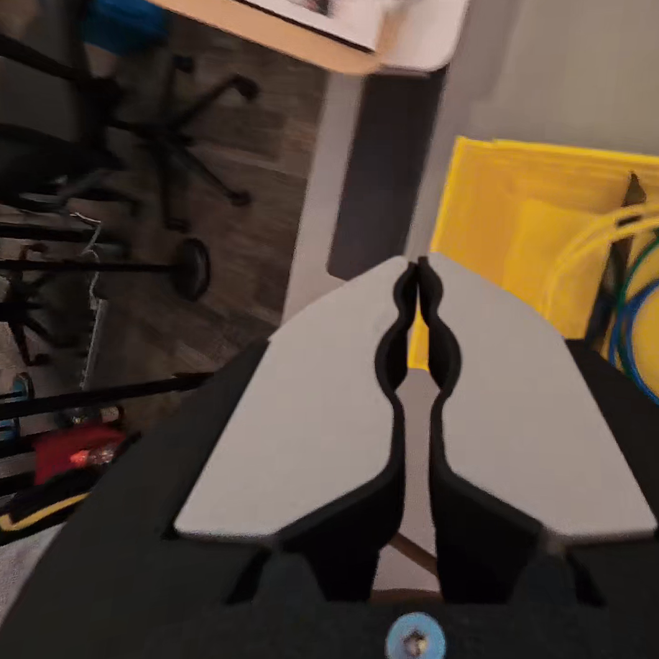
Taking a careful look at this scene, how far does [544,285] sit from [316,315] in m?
0.41

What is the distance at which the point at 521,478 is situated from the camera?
67 mm

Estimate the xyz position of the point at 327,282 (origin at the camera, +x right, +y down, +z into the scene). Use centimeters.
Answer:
(0.3, -6.5, 67.2)

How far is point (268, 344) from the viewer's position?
0.10m

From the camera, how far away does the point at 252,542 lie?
0.07 metres

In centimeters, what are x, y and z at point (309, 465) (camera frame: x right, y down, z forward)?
(-0.2, 1.9, 7.5)

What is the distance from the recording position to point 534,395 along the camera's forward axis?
7.9cm

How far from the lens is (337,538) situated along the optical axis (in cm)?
7.1

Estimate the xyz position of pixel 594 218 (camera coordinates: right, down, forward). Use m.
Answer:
(0.245, -0.103, 0.420)

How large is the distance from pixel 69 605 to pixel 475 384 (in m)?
0.06

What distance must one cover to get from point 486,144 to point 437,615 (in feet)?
1.33

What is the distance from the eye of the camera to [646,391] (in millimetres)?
362

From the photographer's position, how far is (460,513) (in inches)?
2.73

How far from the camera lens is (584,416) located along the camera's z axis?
0.07m

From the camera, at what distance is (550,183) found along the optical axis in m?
0.44
